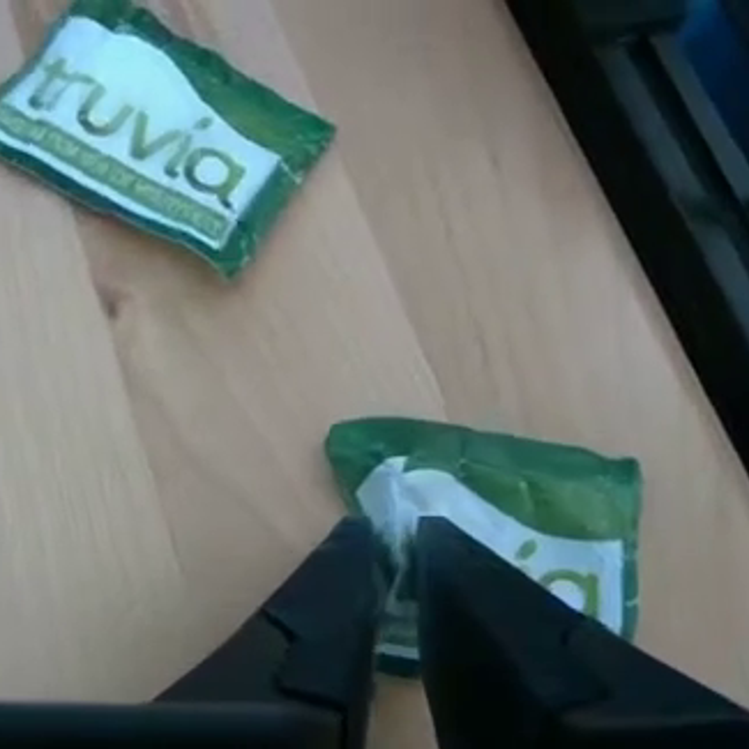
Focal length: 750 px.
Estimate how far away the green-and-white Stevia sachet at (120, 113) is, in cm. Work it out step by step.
Physical span: about 4.2 cm
Endpoints: (33, 60), (279, 211)
Apparent span = sqrt((279 - 33)^2 + (211 - 60)^2) = 289 px
Depth = focal length * physical span / apparent span = 750 * 4.2 / 289 = 10.9 cm
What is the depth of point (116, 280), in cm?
10.1
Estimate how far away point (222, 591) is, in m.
0.093
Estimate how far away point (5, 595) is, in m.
0.089
